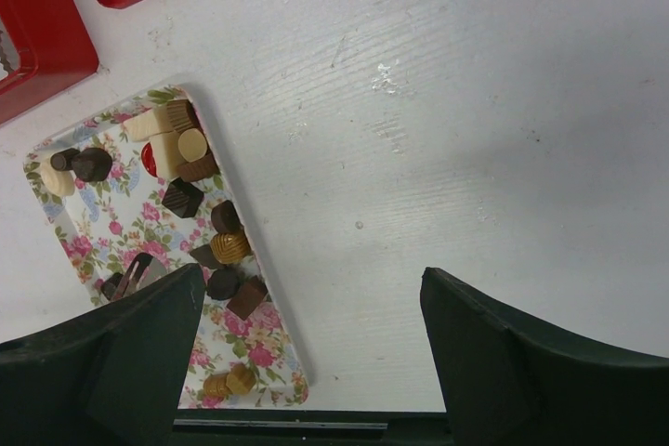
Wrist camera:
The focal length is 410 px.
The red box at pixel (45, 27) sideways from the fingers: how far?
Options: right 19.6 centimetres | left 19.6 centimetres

left 19.6 centimetres

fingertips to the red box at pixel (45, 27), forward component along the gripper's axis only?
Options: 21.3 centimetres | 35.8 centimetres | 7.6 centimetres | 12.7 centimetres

21.3 centimetres

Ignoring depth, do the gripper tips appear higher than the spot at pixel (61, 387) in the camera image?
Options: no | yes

yes

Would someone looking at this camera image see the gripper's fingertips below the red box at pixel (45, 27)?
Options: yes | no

yes

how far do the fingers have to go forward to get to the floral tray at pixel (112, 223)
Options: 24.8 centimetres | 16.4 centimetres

16.4 centimetres

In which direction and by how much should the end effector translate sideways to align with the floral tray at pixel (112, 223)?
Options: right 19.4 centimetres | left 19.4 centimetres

left 19.4 centimetres

